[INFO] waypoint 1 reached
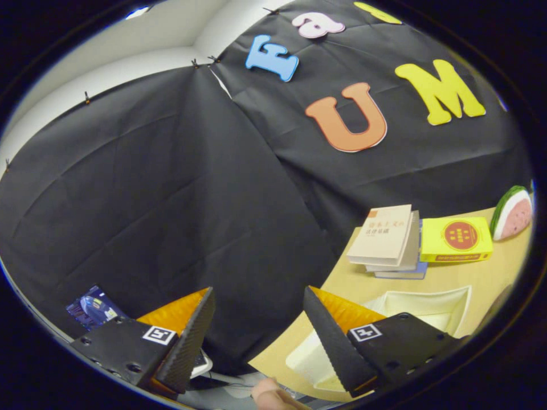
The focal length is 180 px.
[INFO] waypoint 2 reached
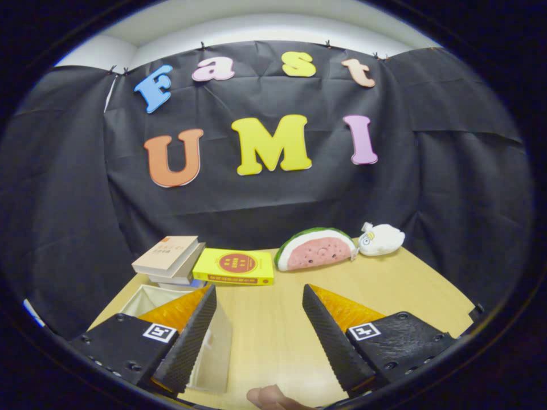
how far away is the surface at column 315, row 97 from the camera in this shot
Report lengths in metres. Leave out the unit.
0.789
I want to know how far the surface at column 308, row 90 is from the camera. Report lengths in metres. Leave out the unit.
0.775
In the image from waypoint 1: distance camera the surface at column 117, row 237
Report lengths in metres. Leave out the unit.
0.558
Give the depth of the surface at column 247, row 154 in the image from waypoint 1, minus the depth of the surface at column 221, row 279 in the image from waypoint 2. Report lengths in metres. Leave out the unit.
0.360
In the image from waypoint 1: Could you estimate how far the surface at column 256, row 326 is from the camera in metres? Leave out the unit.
0.831
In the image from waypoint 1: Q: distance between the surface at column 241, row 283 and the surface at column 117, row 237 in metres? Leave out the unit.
0.652
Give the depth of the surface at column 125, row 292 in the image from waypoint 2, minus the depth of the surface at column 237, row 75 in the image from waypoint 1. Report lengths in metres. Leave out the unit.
-0.416
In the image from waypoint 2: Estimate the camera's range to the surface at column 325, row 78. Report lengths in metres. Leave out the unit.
0.760
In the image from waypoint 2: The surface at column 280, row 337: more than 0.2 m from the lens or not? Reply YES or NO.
YES
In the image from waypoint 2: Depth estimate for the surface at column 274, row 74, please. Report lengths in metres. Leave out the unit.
0.741
